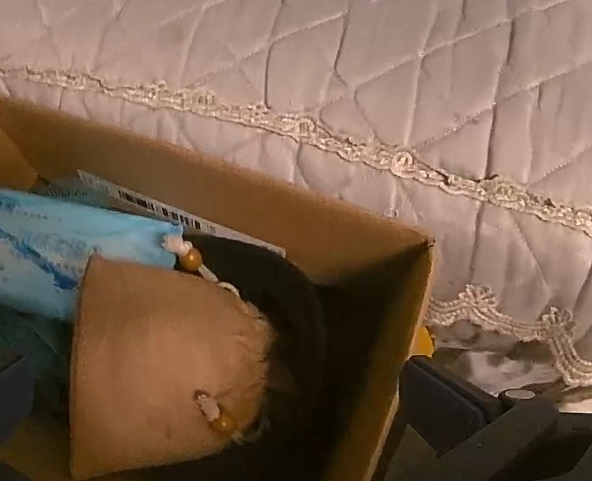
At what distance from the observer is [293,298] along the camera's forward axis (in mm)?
287

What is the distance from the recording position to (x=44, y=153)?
304 mm

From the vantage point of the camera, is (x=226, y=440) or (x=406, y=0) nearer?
(x=226, y=440)

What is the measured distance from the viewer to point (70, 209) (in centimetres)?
27.7

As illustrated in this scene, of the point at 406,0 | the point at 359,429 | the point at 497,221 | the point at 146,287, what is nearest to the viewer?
the point at 359,429

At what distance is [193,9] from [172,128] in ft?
0.25

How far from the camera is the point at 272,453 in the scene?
0.895ft

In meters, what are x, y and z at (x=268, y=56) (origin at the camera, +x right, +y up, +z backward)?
(-0.014, 0.103, -0.302)

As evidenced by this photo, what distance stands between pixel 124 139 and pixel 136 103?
57mm

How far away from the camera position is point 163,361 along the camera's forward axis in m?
0.25

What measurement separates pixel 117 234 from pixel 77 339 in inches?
2.70

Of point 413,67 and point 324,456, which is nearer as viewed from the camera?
point 324,456

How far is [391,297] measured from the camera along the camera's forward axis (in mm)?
260

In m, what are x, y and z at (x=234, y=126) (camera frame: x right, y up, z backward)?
(-0.033, 0.063, -0.303)

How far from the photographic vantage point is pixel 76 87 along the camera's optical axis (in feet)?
1.02

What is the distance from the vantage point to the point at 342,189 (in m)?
0.30

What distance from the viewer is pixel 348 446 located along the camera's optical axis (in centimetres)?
23.7

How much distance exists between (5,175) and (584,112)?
347 mm

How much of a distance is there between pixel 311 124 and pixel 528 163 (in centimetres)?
12.0

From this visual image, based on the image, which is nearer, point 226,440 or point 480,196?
point 226,440

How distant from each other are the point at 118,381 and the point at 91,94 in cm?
17.5

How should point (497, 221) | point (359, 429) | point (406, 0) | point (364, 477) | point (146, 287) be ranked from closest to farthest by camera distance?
point (364, 477) → point (359, 429) → point (146, 287) → point (497, 221) → point (406, 0)

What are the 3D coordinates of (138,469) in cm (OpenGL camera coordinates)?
(-7.0, -10.6, -23.5)
